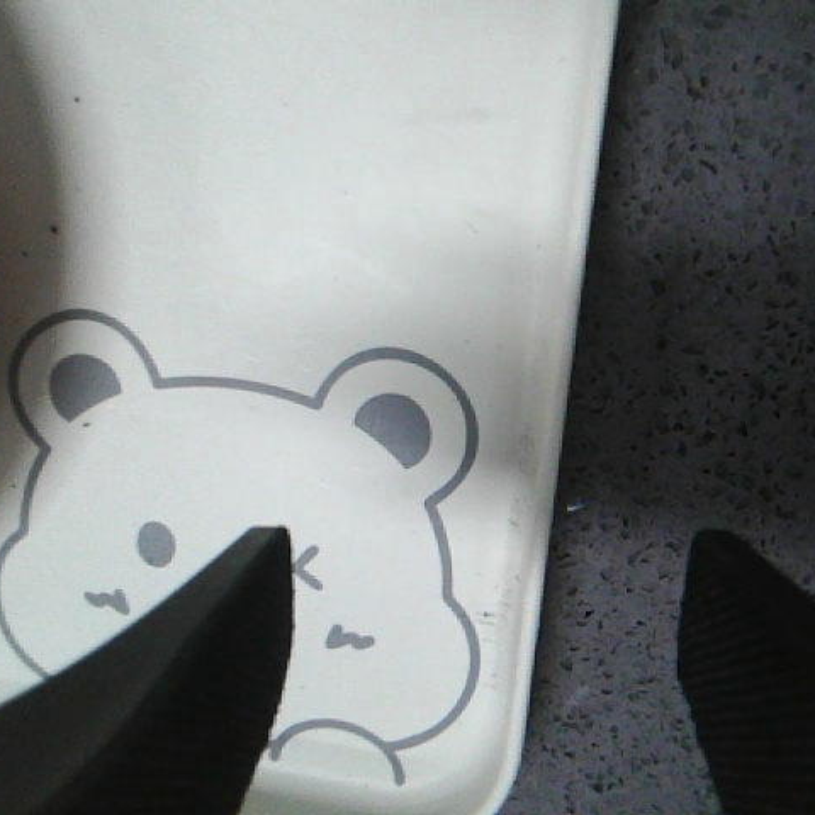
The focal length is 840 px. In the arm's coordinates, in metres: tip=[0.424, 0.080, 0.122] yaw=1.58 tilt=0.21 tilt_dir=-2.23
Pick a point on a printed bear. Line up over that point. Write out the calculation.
Printed bear: at (157, 467)
Going straight down, the gripper lands at: (529, 469)
Error right in the image ~ -0.082 m
Error up in the image ~ -0.008 m
Image right, in the arm's axes = (cos(yaw), sin(yaw)) = (cos(1.58), sin(1.58)) = (-0.009, 1.000)
Image up, in the arm's axes = (-sin(yaw), cos(yaw)) = (-1.000, -0.009)
Move = error right * image right + error up * image up = -0.082 * (-0.009, 1.000) + (-0.008) * (-1.000, -0.009) = (0.009, -0.082) m
New position = tip + move = (0.424, 0.080) + (0.009, -0.082) = (0.433, -0.002) m
Length of the move = sqrt(0.009**2 + (-0.082)**2) = 0.082 m
Already lined up (within 0.02 m)? 0.082 >= 0.02, so no
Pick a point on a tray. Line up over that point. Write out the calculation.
Tray: at (287, 224)
Going straight down, the gripper lands at: (529, 469)
Error right in the image ~ -0.051 m
Error up in the image ~ 0.045 m
Image right, in the arm's axes = (cos(yaw), sin(yaw)) = (cos(1.58), sin(1.58)) = (-0.009, 1.000)
Image up, in the arm's axes = (-sin(yaw), cos(yaw)) = (-1.000, -0.009)
Move = error right * image right + error up * image up = -0.051 * (-0.009, 1.000) + 0.045 * (-1.000, -0.009) = (-0.045, -0.051) m
New position = tip + move = (0.424, 0.080) + (-0.045, -0.051) = (0.379, 0.029) m
Length of the move = sqrt((-0.045)**2 + (-0.051)**2) = 0.068 m
Already lined up (within 0.02 m)? 0.068 >= 0.02, so no
